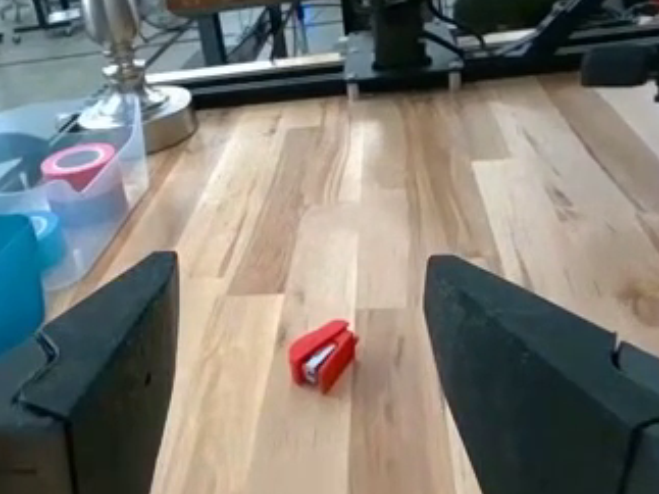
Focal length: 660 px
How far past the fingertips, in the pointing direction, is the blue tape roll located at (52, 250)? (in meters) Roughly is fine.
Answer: 0.32 meters
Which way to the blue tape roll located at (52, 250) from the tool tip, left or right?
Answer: left
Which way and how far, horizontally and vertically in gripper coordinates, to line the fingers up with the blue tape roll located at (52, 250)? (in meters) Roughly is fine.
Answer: 0.15 meters to the left, 0.15 meters down
